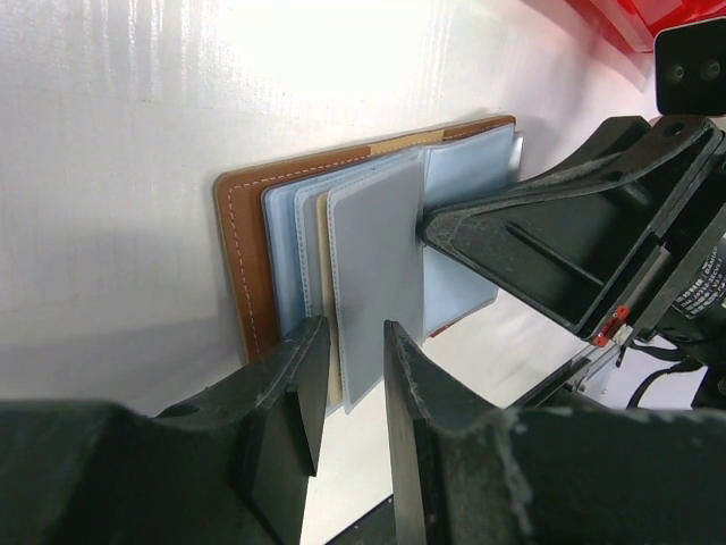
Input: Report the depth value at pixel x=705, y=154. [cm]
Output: Estimated at 17.5cm.
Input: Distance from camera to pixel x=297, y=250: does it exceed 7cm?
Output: Yep
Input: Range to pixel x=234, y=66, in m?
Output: The depth is 0.115m.
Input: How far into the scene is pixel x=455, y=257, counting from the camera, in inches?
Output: I'd estimate 7.3in.
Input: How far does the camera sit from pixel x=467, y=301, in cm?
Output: The camera is 23.4cm from pixel x=467, y=301.
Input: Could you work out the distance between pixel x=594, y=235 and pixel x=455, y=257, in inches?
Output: The distance is about 2.4in.
